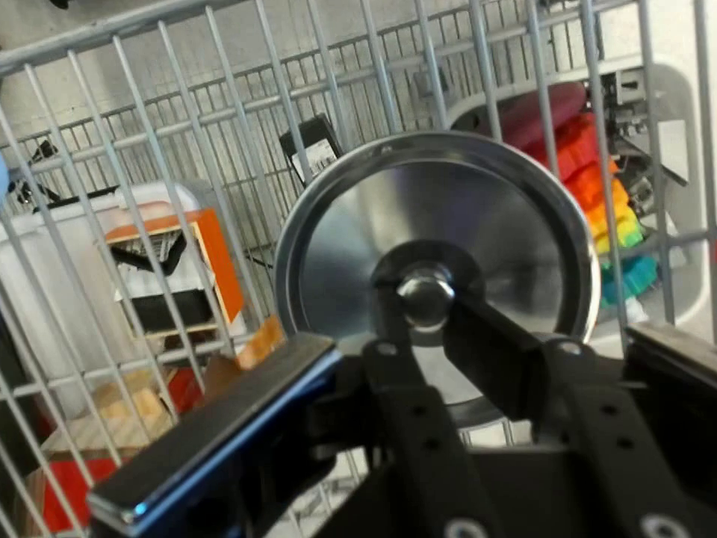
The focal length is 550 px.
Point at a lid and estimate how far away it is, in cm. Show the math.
Position in the image: (434, 202)
Opposite edges: (278, 247), (588, 231)
Apparent span = √((588 - 278)² + (247 - 231)²) = 310 px
True span ≈ 10.2 cm
Distance = focal length × true span / apparent span = 550 × 10.2 / 310 = 18.1 cm
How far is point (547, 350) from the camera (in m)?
0.12
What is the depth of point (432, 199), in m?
0.18
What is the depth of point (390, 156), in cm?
17.9
